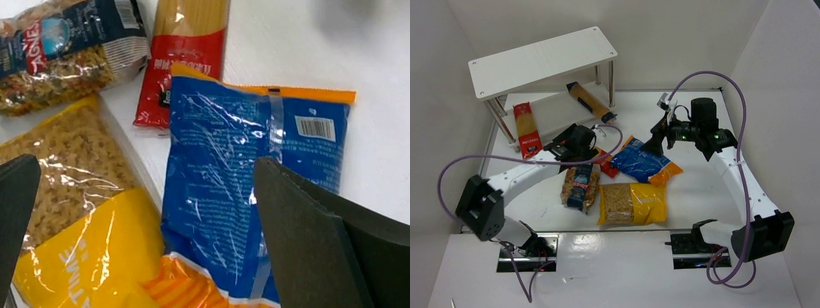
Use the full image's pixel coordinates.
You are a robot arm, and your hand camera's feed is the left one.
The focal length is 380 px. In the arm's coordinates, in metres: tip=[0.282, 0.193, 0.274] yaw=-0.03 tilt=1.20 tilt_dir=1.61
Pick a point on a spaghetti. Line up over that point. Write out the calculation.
Spaghetti: at (186, 12)
Spot straight below the gripper: (194, 209)
Offset right in the picture ≈ -0.007 m
Offset up in the picture ≈ 0.219 m
Picture right, in the arm's axes = (cos(yaw), sin(yaw)) = (cos(-0.03), sin(-0.03)) = (1.000, -0.030)
Picture up, in the arm's axes = (-sin(yaw), cos(yaw)) = (0.030, 1.000)
Move = offset right × picture right + offset up × picture up = -0.007 × (1.000, -0.030) + 0.219 × (0.030, 1.000) = (0.000, 0.219) m
New position = tip + move = (0.282, 0.193) + (0.000, 0.219) = (0.282, 0.412) m
Distance to move = √(0.000² + 0.219²) = 0.219 m
Lined up already (within 0.02 m)? 0.219 ≥ 0.02, so no
